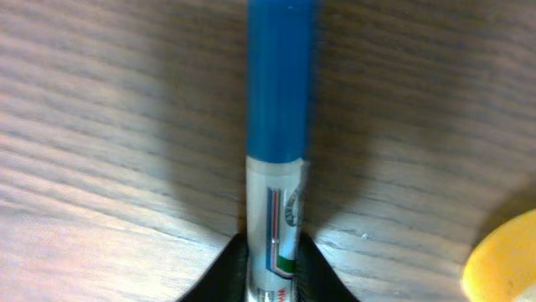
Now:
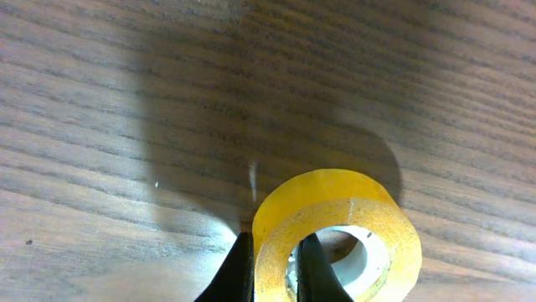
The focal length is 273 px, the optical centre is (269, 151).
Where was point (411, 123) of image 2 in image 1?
out of view
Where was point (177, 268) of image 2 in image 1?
out of view
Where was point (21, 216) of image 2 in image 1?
hidden
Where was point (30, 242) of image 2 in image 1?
hidden
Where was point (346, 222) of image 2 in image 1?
out of view
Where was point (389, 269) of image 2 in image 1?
out of view
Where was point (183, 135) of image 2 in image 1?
[400, 193]
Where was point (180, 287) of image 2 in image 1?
out of view
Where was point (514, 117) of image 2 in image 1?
out of view
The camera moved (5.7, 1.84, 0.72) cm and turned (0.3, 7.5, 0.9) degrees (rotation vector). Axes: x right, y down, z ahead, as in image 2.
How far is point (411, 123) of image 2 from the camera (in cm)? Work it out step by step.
In image 1: out of view, so can't triangulate
Depth by eye: about 8.9 cm
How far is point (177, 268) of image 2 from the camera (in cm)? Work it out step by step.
In image 1: out of view, so can't triangulate
Depth by eye: about 10.5 cm
